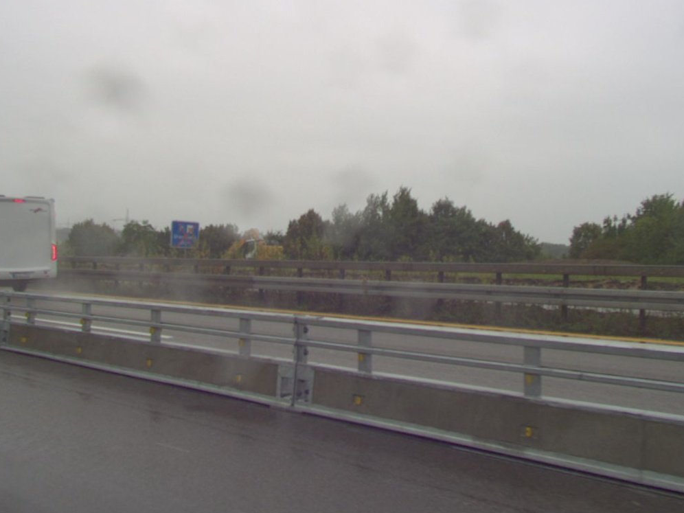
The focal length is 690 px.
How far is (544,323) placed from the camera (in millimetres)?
12192

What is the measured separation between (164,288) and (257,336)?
10459 millimetres

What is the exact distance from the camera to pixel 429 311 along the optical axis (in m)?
14.1

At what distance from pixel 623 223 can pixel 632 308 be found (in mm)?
69592

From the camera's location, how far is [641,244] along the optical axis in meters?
67.6

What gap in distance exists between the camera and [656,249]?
6675cm

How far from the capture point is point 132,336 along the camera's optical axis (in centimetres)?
1120

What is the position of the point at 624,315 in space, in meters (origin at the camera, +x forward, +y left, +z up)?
(12.38, -4.99, -1.01)

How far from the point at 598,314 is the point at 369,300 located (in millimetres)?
4686

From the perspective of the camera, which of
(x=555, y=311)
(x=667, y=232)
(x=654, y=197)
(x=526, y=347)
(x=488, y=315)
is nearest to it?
(x=526, y=347)

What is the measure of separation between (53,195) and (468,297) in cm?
1235

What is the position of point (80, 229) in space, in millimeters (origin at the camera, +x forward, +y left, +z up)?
(19829, 7707, 782)

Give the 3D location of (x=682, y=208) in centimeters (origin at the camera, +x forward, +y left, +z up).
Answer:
(6394, -3103, 430)

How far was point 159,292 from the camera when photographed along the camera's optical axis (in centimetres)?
2032

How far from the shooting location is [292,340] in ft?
34.8

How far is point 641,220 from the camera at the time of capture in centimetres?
6980

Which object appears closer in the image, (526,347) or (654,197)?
(526,347)

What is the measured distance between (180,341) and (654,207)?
7366cm

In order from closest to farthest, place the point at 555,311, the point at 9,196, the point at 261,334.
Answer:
the point at 261,334 < the point at 555,311 < the point at 9,196

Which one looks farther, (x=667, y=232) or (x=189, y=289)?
(x=667, y=232)

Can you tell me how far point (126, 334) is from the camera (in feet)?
37.9

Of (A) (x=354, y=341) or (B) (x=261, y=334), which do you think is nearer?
(A) (x=354, y=341)

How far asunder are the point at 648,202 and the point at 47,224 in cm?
6954
